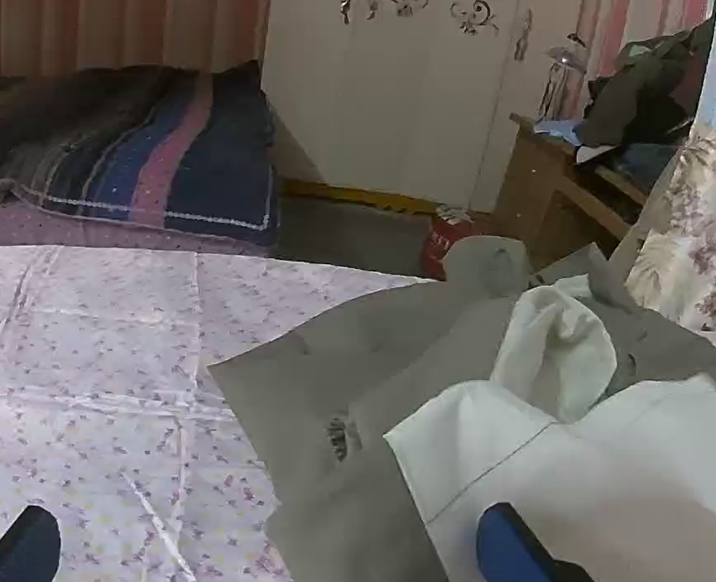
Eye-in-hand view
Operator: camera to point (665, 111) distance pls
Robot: 1.38 m
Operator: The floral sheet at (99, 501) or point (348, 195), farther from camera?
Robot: Point (348, 195)
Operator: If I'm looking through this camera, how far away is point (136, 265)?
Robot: 0.40 m
